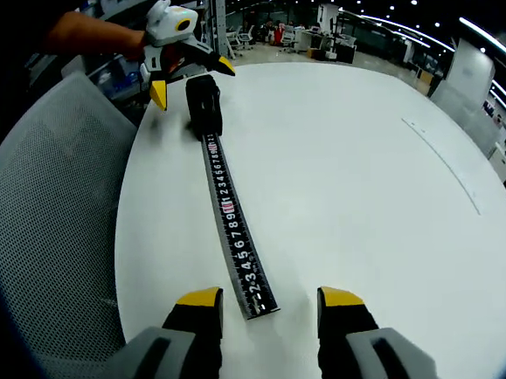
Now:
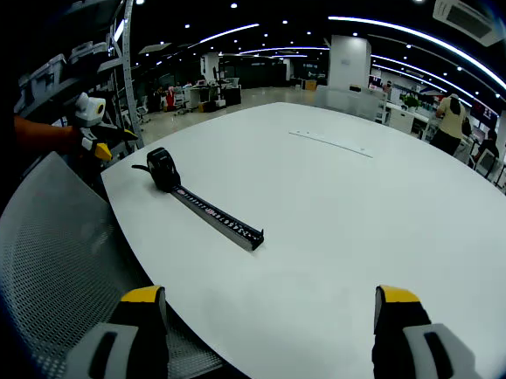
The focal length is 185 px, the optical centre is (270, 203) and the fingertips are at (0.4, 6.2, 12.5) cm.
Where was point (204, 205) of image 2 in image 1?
[223, 177]
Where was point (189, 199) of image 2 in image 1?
[212, 161]
